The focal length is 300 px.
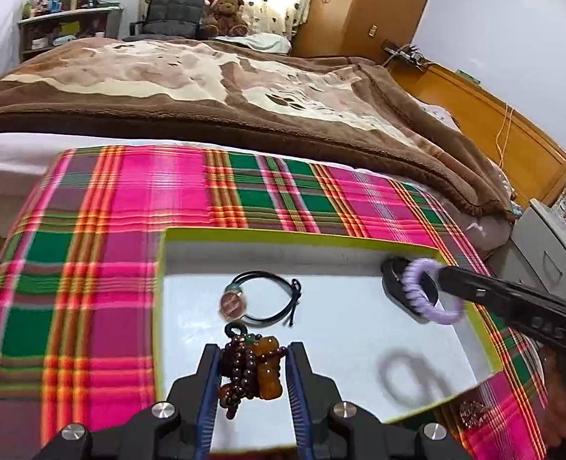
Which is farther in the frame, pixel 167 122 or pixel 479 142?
pixel 479 142

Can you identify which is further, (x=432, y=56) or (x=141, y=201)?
(x=432, y=56)

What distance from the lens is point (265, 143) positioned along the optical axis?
516 mm

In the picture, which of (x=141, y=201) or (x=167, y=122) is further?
(x=167, y=122)

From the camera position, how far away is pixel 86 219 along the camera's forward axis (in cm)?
22.6

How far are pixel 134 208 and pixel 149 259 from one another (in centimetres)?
6.5

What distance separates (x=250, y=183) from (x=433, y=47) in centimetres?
206.1

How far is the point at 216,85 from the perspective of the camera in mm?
814

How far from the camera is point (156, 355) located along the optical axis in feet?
0.428

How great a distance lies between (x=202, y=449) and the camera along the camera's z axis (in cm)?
6.1

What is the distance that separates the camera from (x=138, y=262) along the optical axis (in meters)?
0.212

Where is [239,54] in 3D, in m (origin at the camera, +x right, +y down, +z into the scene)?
(-0.212, -0.987, 1.470)

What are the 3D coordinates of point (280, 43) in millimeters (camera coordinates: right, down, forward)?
(16, -1473, 2055)

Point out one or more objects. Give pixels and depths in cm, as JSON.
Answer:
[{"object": "round pendant", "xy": [233, 304], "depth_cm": 19.6}, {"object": "amber charm", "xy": [251, 370], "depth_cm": 10.5}]

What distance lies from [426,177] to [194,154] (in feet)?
1.740

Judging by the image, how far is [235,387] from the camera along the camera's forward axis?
102mm

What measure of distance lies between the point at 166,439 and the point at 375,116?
1.267 metres

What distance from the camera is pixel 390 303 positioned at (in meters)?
0.261
